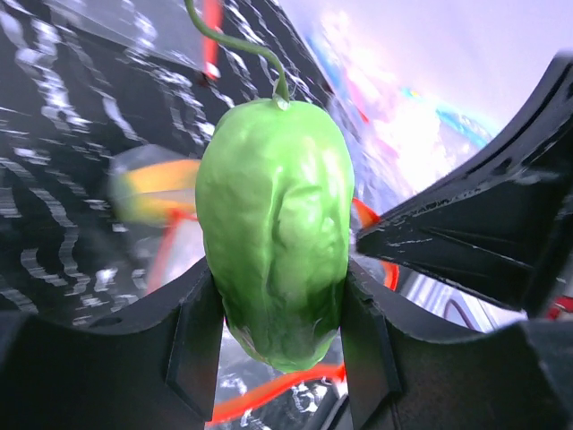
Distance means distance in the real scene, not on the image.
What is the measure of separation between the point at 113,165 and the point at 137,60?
133 millimetres

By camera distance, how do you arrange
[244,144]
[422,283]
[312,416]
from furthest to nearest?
[422,283] → [312,416] → [244,144]

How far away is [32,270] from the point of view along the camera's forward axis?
29.6 centimetres

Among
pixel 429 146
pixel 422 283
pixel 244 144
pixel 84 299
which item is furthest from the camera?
pixel 422 283

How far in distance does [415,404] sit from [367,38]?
0.627m

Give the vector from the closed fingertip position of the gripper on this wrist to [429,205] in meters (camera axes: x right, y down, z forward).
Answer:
(0.067, -0.025, 0.010)

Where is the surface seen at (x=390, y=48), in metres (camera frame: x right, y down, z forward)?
(0.169, -0.278, 0.569)

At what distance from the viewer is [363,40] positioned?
1.927 ft

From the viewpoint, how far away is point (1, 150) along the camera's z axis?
30.1 centimetres

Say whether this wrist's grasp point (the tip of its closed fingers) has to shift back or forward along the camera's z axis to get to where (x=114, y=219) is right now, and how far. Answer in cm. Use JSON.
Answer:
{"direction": "forward", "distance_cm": 19.5}

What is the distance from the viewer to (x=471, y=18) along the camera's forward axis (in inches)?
19.07

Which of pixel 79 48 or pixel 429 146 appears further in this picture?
pixel 429 146

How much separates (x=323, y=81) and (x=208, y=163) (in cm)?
54.3

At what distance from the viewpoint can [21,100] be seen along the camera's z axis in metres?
0.318

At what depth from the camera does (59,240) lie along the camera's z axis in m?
0.312

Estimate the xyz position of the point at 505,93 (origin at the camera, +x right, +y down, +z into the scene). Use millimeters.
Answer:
(322, -184, 510)

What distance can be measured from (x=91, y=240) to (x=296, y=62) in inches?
16.09

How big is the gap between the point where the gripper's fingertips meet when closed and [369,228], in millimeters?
56

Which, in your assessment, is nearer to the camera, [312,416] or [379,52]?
[312,416]

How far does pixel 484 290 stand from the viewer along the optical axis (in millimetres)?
162

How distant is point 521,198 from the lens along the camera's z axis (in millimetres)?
135

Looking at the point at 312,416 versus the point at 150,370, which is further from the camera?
the point at 312,416

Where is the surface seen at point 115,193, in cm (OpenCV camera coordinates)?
(-17.4, -2.5, 35.1)

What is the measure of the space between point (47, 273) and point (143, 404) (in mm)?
301

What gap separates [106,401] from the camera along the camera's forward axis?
5.3cm

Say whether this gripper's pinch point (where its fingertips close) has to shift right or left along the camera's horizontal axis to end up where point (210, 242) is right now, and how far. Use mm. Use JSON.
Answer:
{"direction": "left", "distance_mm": 22}

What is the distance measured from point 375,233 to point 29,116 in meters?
0.334
